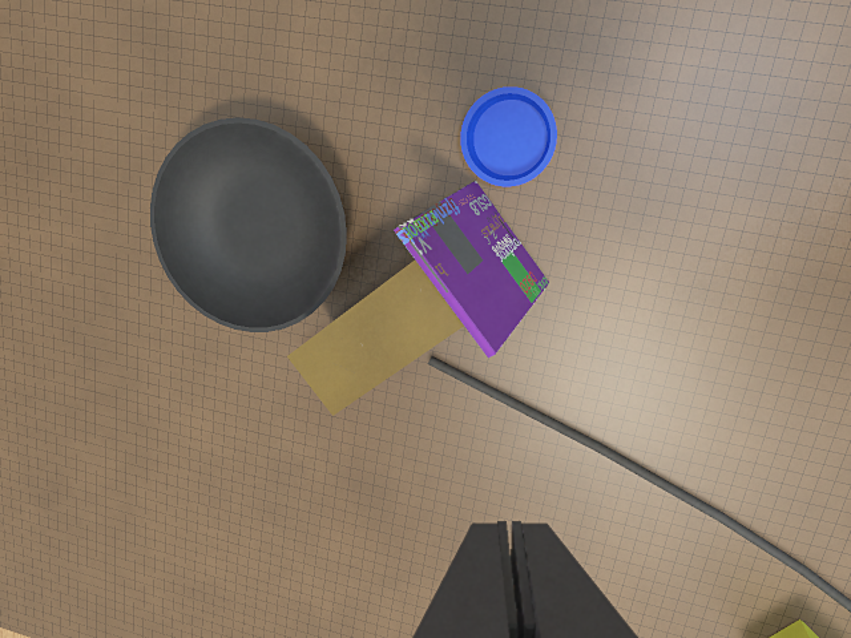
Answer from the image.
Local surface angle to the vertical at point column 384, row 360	90 deg
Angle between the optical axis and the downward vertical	19 deg
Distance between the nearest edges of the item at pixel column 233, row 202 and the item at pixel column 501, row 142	7.4 cm
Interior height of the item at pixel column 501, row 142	1.3 cm
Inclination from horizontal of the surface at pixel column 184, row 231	44 deg
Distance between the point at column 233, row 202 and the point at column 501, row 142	17.5 cm
